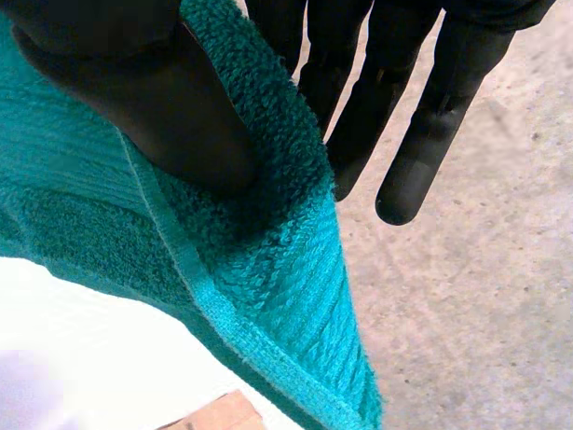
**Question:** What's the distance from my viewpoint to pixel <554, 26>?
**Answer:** around 554 millimetres

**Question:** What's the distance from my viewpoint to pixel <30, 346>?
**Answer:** around 355 millimetres

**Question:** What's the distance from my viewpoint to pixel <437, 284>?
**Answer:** around 643 millimetres

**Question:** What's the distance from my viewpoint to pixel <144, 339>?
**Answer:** around 479 millimetres

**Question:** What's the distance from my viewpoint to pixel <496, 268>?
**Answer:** around 614 millimetres

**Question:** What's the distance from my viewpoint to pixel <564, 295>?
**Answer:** around 591 millimetres

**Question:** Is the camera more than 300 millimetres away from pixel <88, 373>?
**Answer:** yes

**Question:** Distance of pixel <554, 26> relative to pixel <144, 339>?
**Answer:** around 748 millimetres

